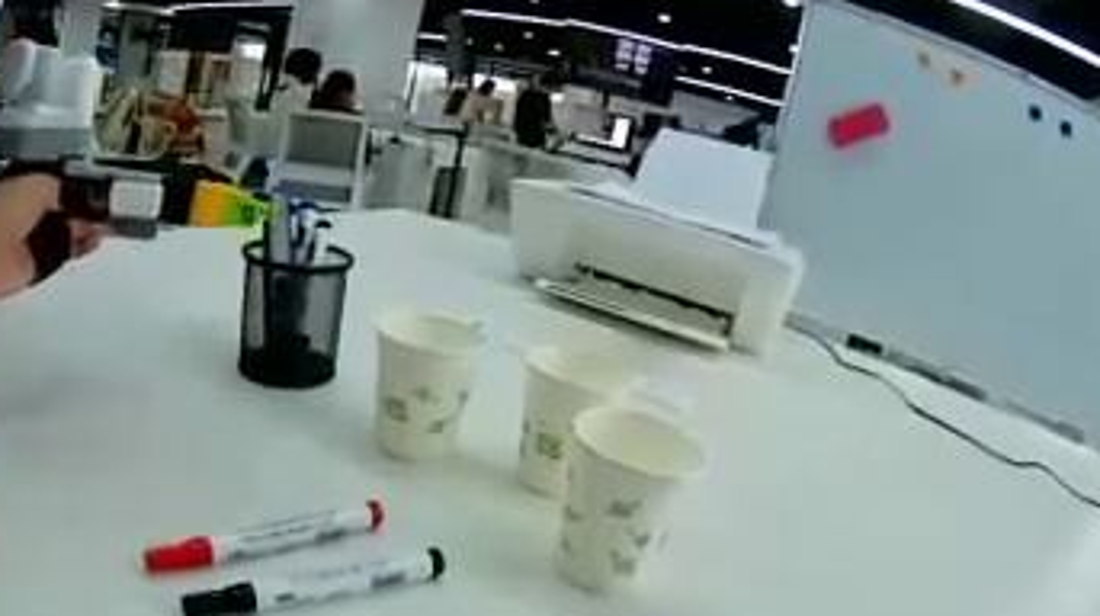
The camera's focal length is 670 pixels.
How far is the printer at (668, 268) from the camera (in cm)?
96.6
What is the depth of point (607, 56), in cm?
311.3
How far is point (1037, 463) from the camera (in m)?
0.752
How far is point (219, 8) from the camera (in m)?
4.869
